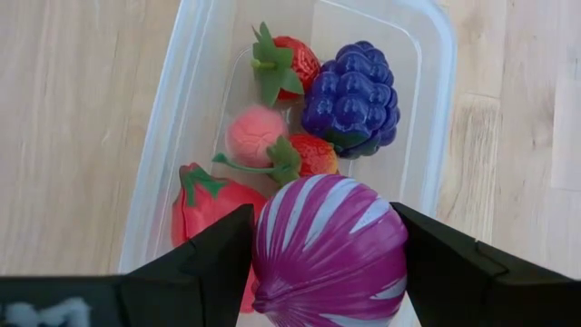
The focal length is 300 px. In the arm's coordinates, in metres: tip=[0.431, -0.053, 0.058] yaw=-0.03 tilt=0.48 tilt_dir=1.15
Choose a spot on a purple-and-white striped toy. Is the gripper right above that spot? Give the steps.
Purple-and-white striped toy: at (329, 241)
Spot straight below the gripper: (320, 216)
Gap right in the image ≈ -0.007 m, after correcting for the viewing angle (in raw pixels, the point is right of the landing spot)
Gap up in the image ≈ -0.004 m
Image right, in the arm's axes = (cos(yaw), sin(yaw)) = (cos(-0.03), sin(-0.03)) = (1.000, -0.030)
Image up, in the arm's axes = (-sin(yaw), cos(yaw)) = (0.030, 1.000)
Move = gap right × image right + gap up × image up = -0.007 × (1.000, -0.030) + (-0.004) × (0.030, 1.000) = (-0.007, -0.004) m
Goal = tip + move = (0.431, -0.053) + (-0.007, -0.004) = (0.424, -0.057) m
Length of the move = √((-0.007)² + (-0.004)²) = 0.008 m
Lined up (within 0.02 m)? 0.008 < 0.02, so yes
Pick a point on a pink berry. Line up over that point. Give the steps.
Pink berry: at (252, 134)
Spot straight below the gripper: (320, 216)
Gap right in the image ≈ -0.024 m
Gap up in the image ≈ 0.035 m
Image right, in the arm's axes = (cos(yaw), sin(yaw)) = (cos(-0.03), sin(-0.03)) = (1.000, -0.030)
Image up, in the arm's axes = (-sin(yaw), cos(yaw)) = (0.030, 1.000)
Move = gap right × image right + gap up × image up = -0.024 × (1.000, -0.030) + 0.035 × (0.030, 1.000) = (-0.023, 0.036) m
Goal = tip + move = (0.431, -0.053) + (-0.023, 0.036) = (0.408, -0.017) m
Length of the move = √((-0.023)² + 0.036²) = 0.043 m
Lined up already (within 0.02 m)? 0.043 ≥ 0.02, so no
